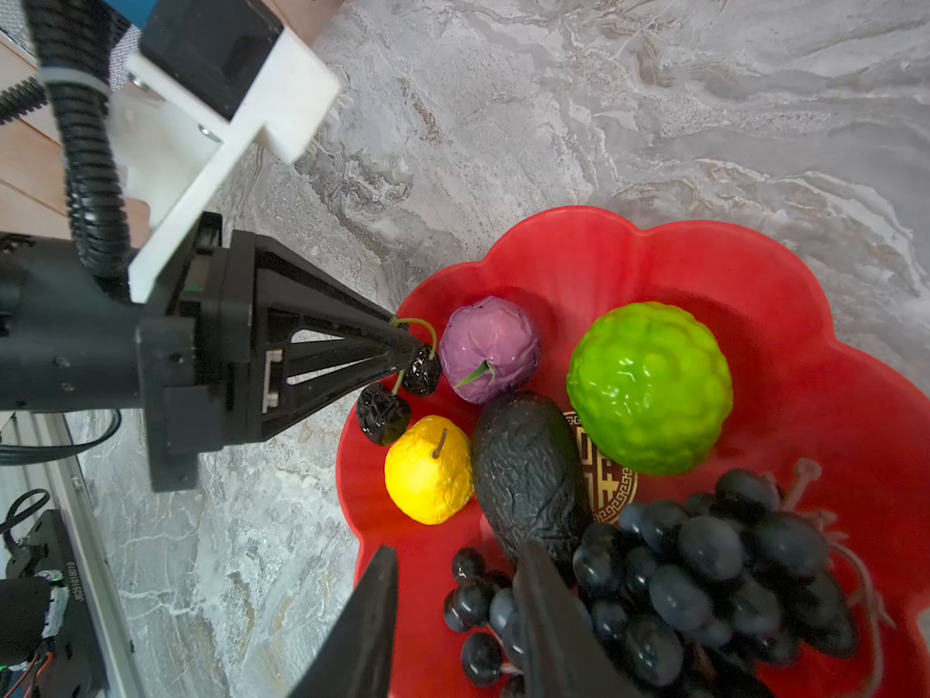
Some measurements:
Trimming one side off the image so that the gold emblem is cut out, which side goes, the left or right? right
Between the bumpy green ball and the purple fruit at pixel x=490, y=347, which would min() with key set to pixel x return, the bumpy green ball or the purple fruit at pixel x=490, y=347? the purple fruit
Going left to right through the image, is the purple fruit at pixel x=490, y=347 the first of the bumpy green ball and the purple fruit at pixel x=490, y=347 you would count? yes
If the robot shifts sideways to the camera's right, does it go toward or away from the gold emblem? toward
